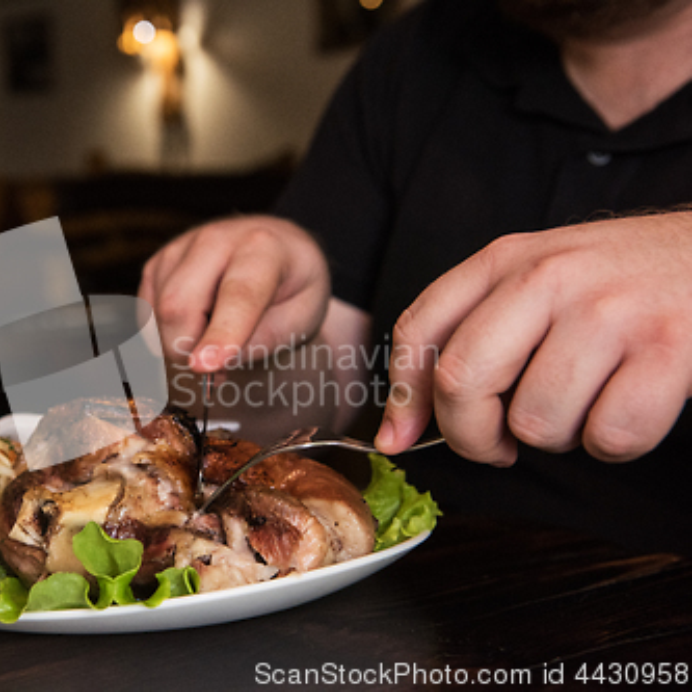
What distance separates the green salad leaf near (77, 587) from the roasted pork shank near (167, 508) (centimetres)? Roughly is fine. About 7 cm apart.
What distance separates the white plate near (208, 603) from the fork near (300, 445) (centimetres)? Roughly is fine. About 12 cm apart.
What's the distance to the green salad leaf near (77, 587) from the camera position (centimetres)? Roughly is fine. It's roughly 74 cm from the lens.
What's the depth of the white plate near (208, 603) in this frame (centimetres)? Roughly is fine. I'd say 72 cm.
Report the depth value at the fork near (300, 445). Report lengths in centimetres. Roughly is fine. Estimated at 79 cm.
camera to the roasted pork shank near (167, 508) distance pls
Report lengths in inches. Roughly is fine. It's 31 in away.
